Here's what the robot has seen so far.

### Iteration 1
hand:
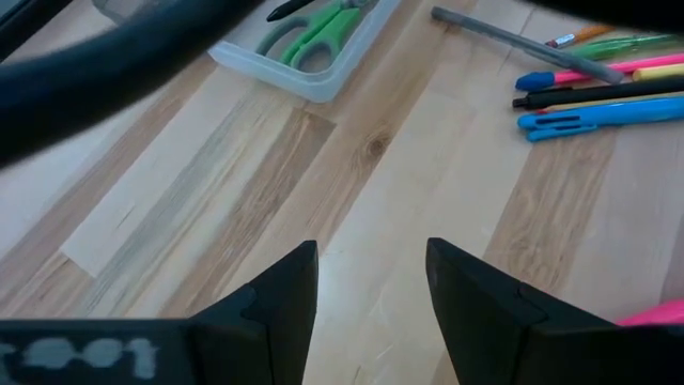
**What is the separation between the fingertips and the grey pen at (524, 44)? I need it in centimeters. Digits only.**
23.8


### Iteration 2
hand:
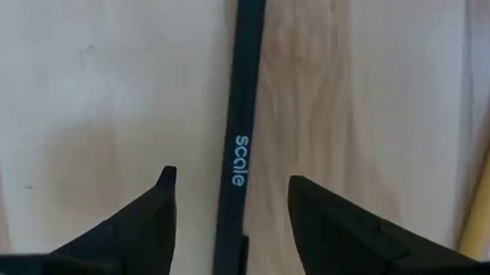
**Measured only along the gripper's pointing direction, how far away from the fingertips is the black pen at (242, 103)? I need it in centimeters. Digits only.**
2.1

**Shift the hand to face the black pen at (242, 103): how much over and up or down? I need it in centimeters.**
right: 0.3 and up: 2.5

